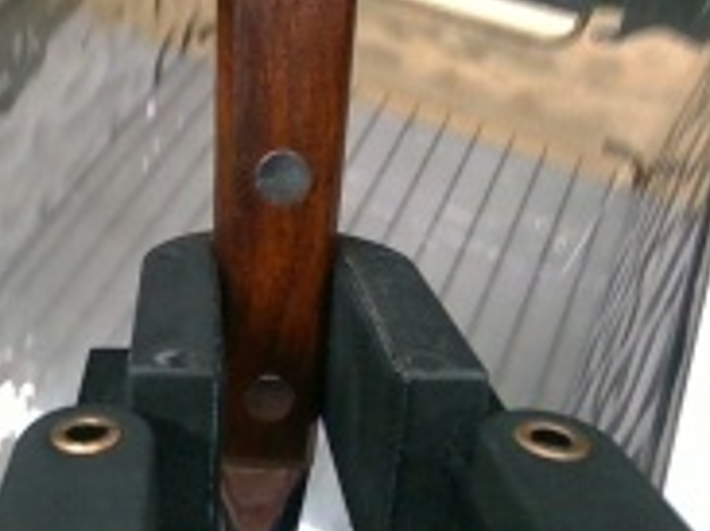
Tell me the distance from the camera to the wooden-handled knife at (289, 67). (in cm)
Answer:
About 8.1 cm.
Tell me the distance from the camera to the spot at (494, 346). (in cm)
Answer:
About 23.0 cm.
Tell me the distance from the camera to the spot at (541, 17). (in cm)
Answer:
About 24.7 cm.
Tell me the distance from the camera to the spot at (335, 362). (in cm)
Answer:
About 9.1 cm.
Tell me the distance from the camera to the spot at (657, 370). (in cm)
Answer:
About 15.9 cm.
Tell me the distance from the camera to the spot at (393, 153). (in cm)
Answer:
About 26.4 cm.
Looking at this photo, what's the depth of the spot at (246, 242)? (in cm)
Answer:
8.6 cm, roughly.
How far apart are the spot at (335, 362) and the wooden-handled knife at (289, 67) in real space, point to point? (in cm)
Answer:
I get 3.1 cm.
